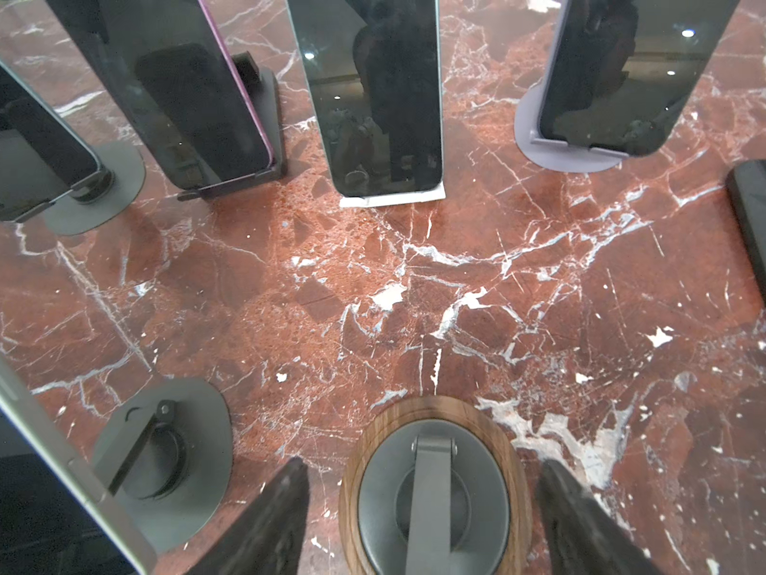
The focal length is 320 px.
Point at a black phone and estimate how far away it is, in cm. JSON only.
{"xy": [634, 49], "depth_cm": 16.3}
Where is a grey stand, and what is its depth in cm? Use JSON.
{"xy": [164, 444], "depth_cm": 18.0}
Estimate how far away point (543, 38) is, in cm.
27.8
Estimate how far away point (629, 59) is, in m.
0.166
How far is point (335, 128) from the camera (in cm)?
18.6
